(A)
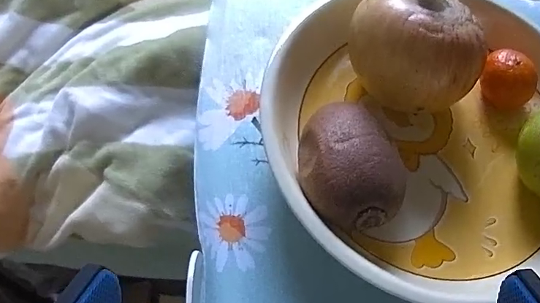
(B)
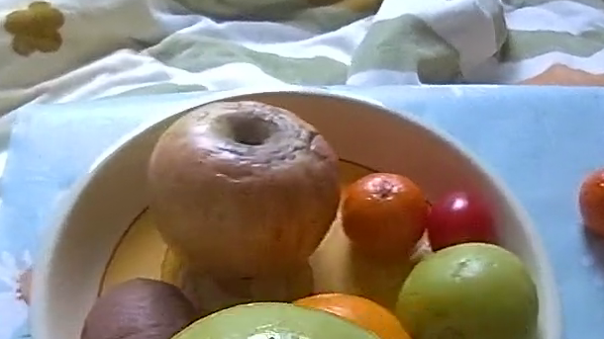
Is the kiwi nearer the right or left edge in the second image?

left

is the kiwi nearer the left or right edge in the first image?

right

